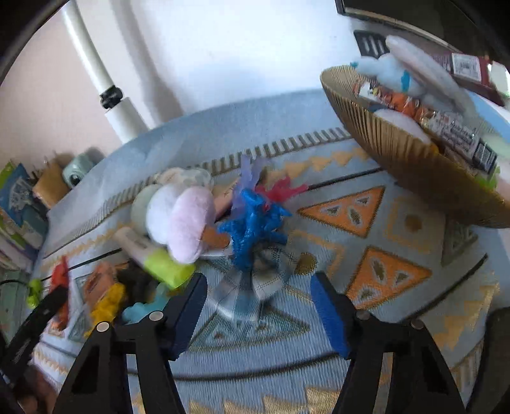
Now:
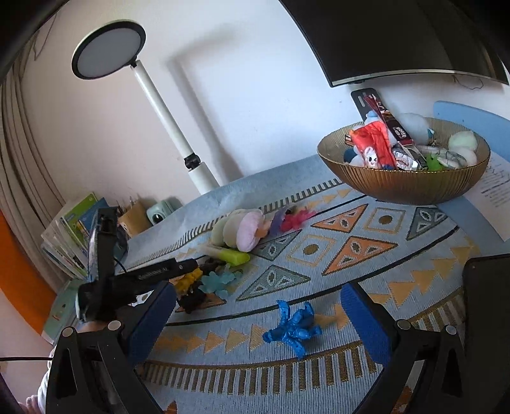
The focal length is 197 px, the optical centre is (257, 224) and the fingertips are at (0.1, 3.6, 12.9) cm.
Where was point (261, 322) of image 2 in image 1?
[236, 395]
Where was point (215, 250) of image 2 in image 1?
[138, 249]
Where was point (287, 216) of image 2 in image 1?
[255, 188]
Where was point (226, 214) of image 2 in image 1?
[153, 177]
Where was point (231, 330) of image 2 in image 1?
[192, 401]
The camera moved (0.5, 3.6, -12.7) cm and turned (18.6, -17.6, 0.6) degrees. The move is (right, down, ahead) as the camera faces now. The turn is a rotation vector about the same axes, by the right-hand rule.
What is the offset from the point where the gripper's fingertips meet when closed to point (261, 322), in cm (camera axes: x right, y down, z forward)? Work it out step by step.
In image 1: (236, 395)
Lens distortion: too large to triangulate
Depth ≈ 17.8 cm
Right of the camera ≈ 0.4 cm
Down from the camera ≈ 9.7 cm
Offset = (right, down, depth) - fingertips = (0.4, 9.7, 17.8) - (0.1, 3.6, 12.9) = (0.3, 6.1, 4.9) cm
Would the fingertips close on that exact spot? no
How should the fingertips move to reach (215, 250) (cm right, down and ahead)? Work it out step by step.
In image 1: (138, 249)
Lens distortion: significant, but it mostly cancels in the depth
With the camera's turn undone = (138, 249) rotated by (-18.6, 17.6, -0.6) degrees = (204, 313)
Parallax in y = 313 - 250 = 63 px
Pixels from centre = 313 - 224 = 89 px
Depth = (focal length * move down - pixels from centre * move ahead) / parallax = (197 * 3.6 - 89 * (-12.7)) / 63 = (709.2 - (-1130.3)) / 63 = 1839.5 / 63 = 29.2 cm
Right of the camera = (x - centre x) * depth / focal length = (215 - 257) * 29.2 / 197 = -6.2 cm
Down from the camera = (y - centre y) * depth / focal length = (250 - 224) * 29.2 / 197 = 3.9 cm
Offset = (right, down, depth) - fingertips = (-6.2, 3.9, 29.2) - (0.1, 3.6, 12.9) = (-6.3, 0.3, 16.3) cm
Would the fingertips close on that exact spot? no
